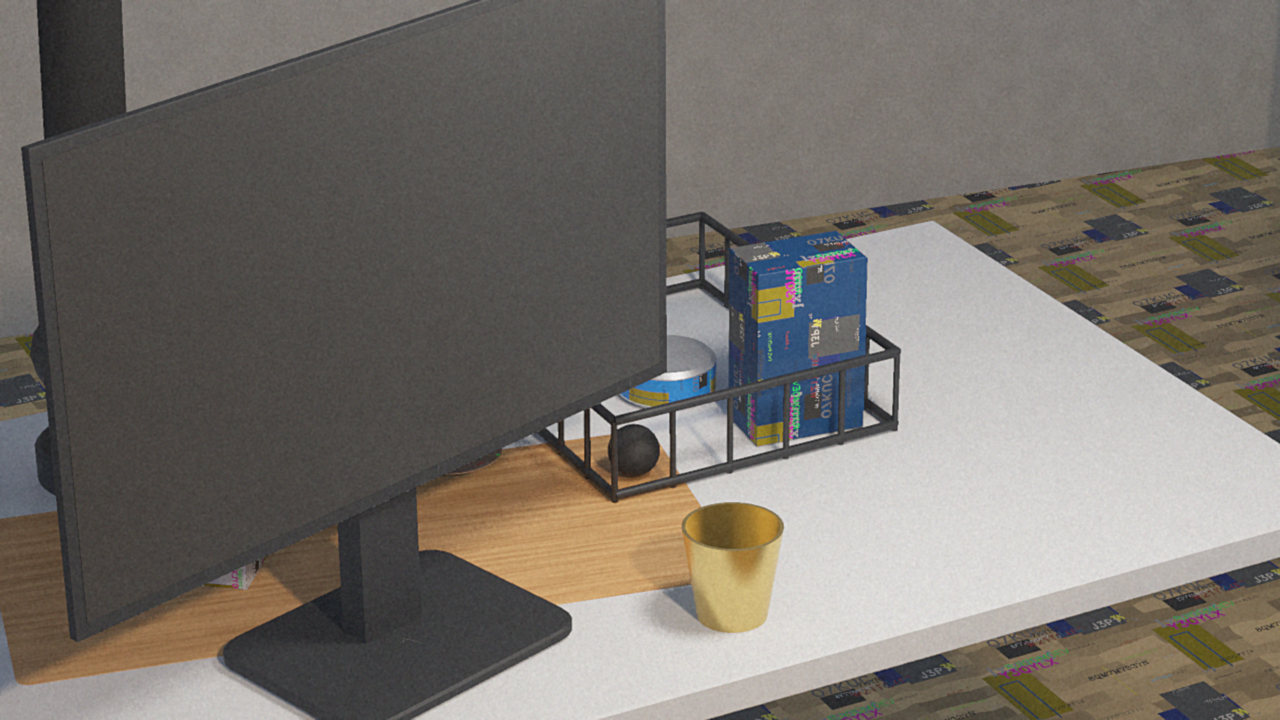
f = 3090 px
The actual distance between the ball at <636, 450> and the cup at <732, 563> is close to 0.26 m.
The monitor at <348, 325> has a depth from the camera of 2.13 m.
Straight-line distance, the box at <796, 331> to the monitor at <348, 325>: 0.51 m.
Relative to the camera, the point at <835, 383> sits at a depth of 2.56 m.
